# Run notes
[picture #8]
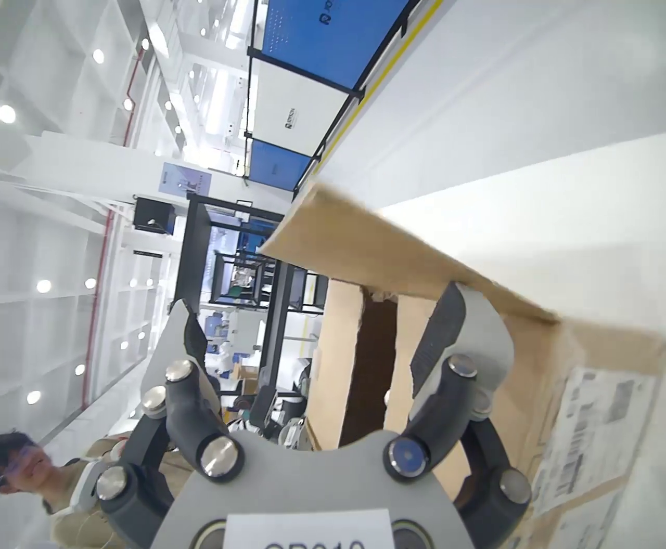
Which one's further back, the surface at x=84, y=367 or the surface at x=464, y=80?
The surface at x=84, y=367.
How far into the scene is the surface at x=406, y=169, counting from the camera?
5.4 ft.
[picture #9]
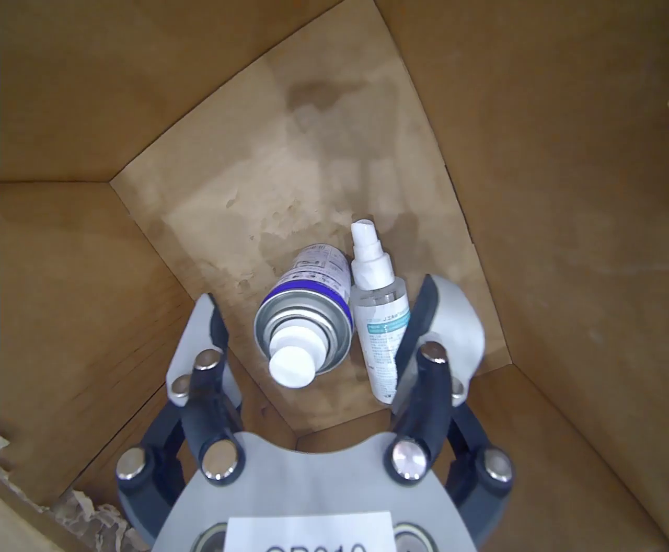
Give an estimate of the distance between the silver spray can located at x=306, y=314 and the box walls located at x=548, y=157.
0.3 ft.
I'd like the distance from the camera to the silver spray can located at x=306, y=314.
0.4 ft.
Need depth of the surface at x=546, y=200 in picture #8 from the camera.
0.8 ft.
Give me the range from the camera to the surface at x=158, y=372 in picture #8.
0.3 ft.
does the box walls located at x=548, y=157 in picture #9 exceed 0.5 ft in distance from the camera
Nope.
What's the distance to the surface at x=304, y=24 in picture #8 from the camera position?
6.0 ft.
